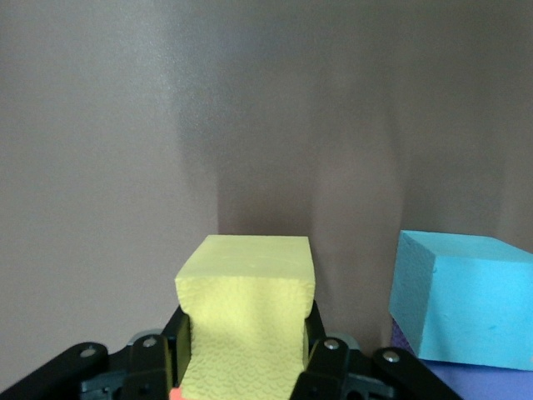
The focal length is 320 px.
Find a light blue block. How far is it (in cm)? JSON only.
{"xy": [461, 301], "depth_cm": 16.5}
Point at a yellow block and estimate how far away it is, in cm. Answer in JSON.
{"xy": [246, 309], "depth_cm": 13.9}
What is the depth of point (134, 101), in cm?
20.0
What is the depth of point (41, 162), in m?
0.204
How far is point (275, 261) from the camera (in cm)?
15.4
